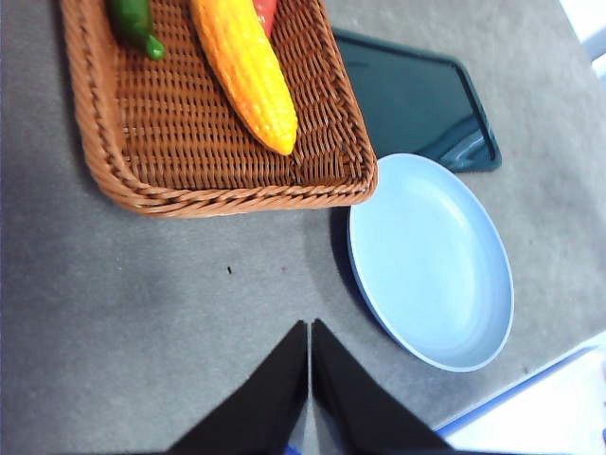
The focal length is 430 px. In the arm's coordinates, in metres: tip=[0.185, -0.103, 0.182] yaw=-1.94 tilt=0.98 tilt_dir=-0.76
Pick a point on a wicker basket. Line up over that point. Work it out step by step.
Wicker basket: pixel (143, 194)
Going straight down, the gripper lands at: (167, 404)
Offset right in the image ≈ -0.044 m
Offset up in the image ≈ 0.087 m
Image right, in the arm's axes = (cos(yaw), sin(yaw)) = (cos(-1.94), sin(-1.94)) = (-0.361, -0.933)
Image up, in the arm's axes = (-sin(yaw), cos(yaw)) = (0.933, -0.361)
Move = offset right × image right + offset up × image up = -0.044 × (-0.361, -0.933) + 0.087 × (0.933, -0.361) = (0.097, 0.010) m
New position = tip + move = (0.185, -0.103) + (0.097, 0.010) = (0.282, -0.093) m
Length of the move = √(0.097² + 0.010²) = 0.098 m
Lined up before moving (within 0.02 m)? 0.098 ≥ 0.02, so no
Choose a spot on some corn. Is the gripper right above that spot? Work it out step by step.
Corn: pixel (244, 71)
Going straight down, the gripper lands at: (167, 404)
Offset right in the image ≈ 0.004 m
Offset up in the image ≈ 0.213 m
Image right, in the arm's axes = (cos(yaw), sin(yaw)) = (cos(-1.94), sin(-1.94)) = (-0.361, -0.933)
Image up, in the arm's axes = (-sin(yaw), cos(yaw)) = (0.933, -0.361)
Move = offset right × image right + offset up × image up = 0.004 × (-0.361, -0.933) + 0.213 × (0.933, -0.361) = (0.197, -0.081) m
New position = tip + move = (0.185, -0.103) + (0.197, -0.081) = (0.382, -0.184) m
Length of the move = √(0.197² + (-0.081)²) = 0.213 m
Lined up (within 0.02 m)? 0.213 ≥ 0.02, so no
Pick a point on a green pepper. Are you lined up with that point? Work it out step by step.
Green pepper: pixel (135, 23)
Going straight down, the gripper lands at: (167, 404)
Offset right in the image ≈ -0.070 m
Offset up in the image ≈ 0.224 m
Image right, in the arm's axes = (cos(yaw), sin(yaw)) = (cos(-1.94), sin(-1.94)) = (-0.361, -0.933)
Image up, in the arm's axes = (-sin(yaw), cos(yaw)) = (0.933, -0.361)
Move = offset right × image right + offset up × image up = -0.070 × (-0.361, -0.933) + 0.224 × (0.933, -0.361) = (0.234, -0.016) m
New position = tip + move = (0.185, -0.103) + (0.234, -0.016) = (0.419, -0.119) m
Length of the move = √(0.234² + (-0.016)²) = 0.235 m
Lined up (within 0.02 m)? 0.235 ≥ 0.02, so no
